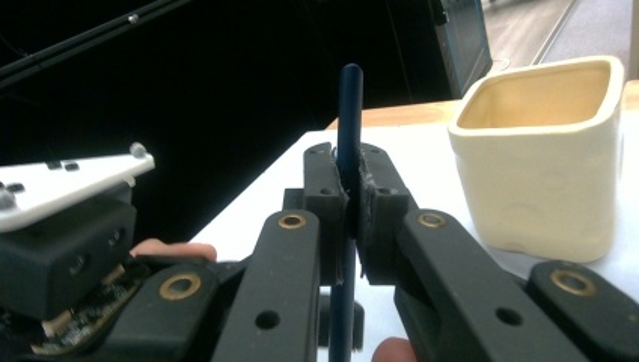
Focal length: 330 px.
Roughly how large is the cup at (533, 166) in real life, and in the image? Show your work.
Real size ≈ 13.1 cm
Endpoints: (532, 256), (536, 66)
Size in pixels = sqrt((536 - 532)^2 + (256 - 66)^2) = 190 px
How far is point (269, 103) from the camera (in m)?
1.346
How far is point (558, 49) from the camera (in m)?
1.824
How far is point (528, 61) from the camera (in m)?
1.876
